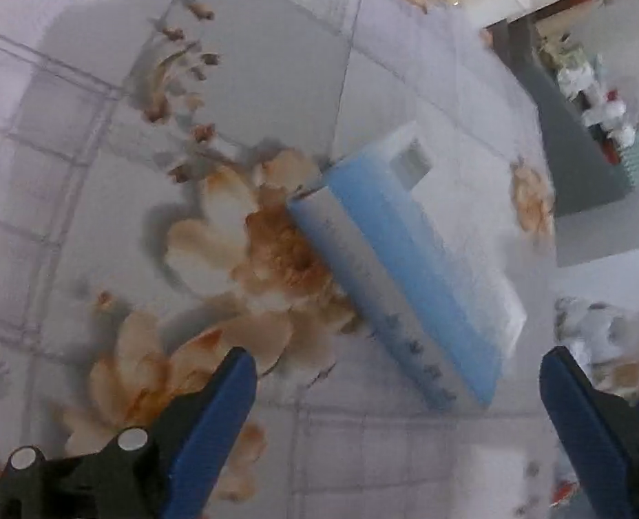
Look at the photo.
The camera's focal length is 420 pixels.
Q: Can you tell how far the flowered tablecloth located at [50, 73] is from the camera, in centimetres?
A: 15.2 centimetres
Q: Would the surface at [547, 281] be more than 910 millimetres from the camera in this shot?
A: no
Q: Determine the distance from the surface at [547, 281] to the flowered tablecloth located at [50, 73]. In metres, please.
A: 0.420 metres
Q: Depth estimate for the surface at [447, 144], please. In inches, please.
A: 12.4 inches
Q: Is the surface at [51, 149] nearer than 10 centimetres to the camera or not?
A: no
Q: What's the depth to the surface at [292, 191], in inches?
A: 8.7 inches
